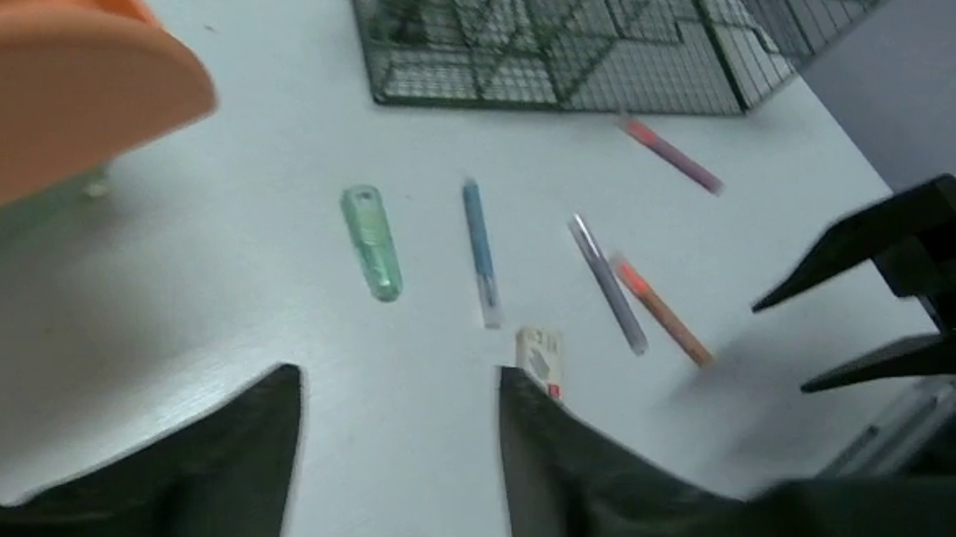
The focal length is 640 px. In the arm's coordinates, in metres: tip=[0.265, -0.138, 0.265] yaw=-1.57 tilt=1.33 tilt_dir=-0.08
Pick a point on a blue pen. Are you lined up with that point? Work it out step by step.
Blue pen: at (471, 195)
Going straight down, the gripper lands at: (269, 513)
Error right in the image ~ 0.126 m
Error up in the image ~ 0.240 m
Image right, in the arm's axes = (cos(yaw), sin(yaw)) = (cos(-1.57), sin(-1.57)) = (0.001, -1.000)
Image up, in the arm's axes = (-sin(yaw), cos(yaw)) = (1.000, 0.001)
Move = error right * image right + error up * image up = 0.126 * (0.001, -1.000) + 0.240 * (1.000, 0.001) = (0.240, -0.126) m
Target = tip + move = (0.265, -0.138) + (0.240, -0.126) = (0.505, -0.264) m
Distance to move = sqrt(0.240**2 + (-0.126)**2) = 0.271 m
Lined up (within 0.02 m)? 0.271 >= 0.02, so no
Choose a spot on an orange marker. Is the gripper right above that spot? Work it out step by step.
Orange marker: at (631, 278)
Going straight down, the gripper lands at: (269, 513)
Error right in the image ~ 0.264 m
Error up in the image ~ 0.192 m
Image right, in the arm's axes = (cos(yaw), sin(yaw)) = (cos(-1.57), sin(-1.57)) = (0.001, -1.000)
Image up, in the arm's axes = (-sin(yaw), cos(yaw)) = (1.000, 0.001)
Move = error right * image right + error up * image up = 0.264 * (0.001, -1.000) + 0.192 * (1.000, 0.001) = (0.192, -0.264) m
Target = tip + move = (0.265, -0.138) + (0.192, -0.264) = (0.457, -0.402) m
Distance to move = sqrt(0.192**2 + (-0.264)**2) = 0.326 m
Lined up (within 0.02 m)? 0.326 >= 0.02, so no
